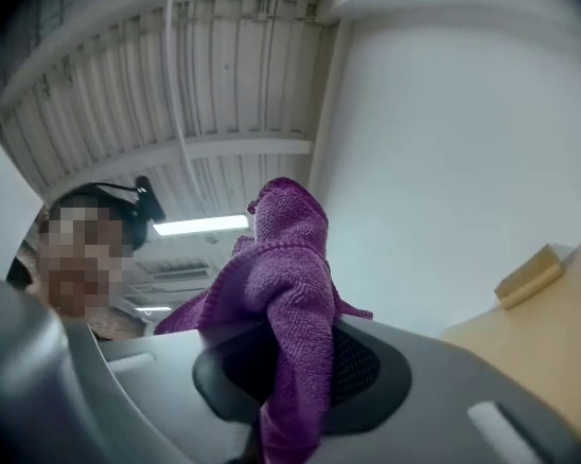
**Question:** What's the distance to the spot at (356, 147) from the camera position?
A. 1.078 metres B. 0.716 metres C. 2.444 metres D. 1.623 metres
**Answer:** A

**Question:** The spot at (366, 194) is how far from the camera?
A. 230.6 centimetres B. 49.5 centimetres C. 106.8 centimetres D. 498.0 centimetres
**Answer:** C

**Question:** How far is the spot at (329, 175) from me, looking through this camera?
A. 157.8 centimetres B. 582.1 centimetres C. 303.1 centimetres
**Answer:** A

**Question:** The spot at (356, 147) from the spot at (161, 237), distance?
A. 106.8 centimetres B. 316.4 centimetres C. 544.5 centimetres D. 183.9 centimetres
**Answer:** B

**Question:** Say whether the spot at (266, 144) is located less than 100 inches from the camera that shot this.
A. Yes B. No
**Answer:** A

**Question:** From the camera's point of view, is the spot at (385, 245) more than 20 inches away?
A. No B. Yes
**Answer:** B

